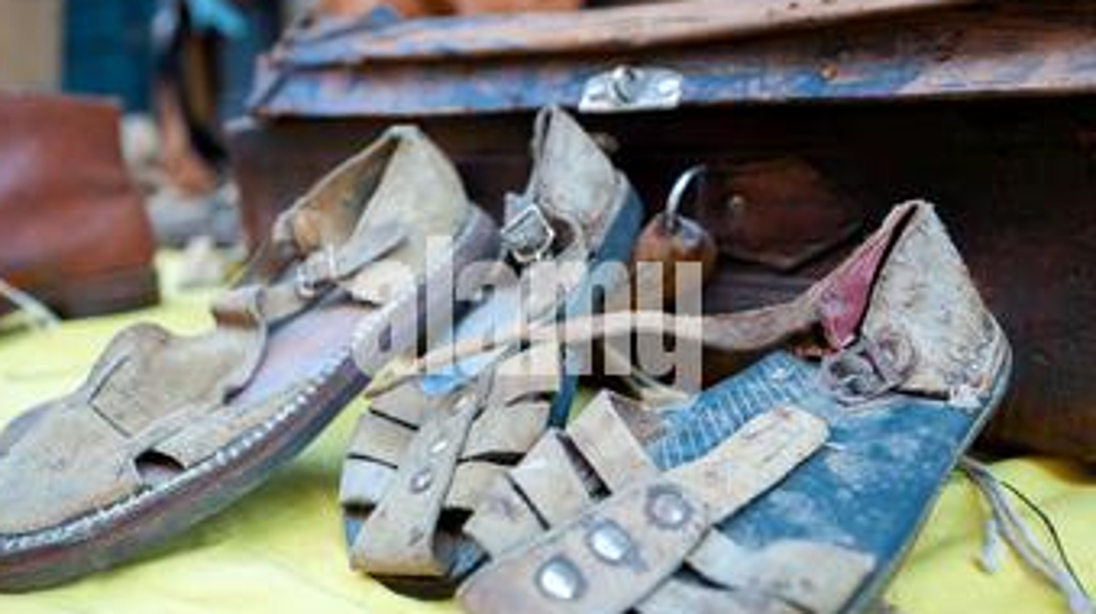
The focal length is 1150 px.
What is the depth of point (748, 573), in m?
0.296
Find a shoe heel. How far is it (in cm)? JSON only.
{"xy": [105, 295], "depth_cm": 71.7}
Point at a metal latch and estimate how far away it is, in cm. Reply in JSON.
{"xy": [632, 92], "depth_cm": 48.4}
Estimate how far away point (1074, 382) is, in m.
0.401
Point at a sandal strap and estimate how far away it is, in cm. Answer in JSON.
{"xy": [712, 328], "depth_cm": 39.5}
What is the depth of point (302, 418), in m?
0.403
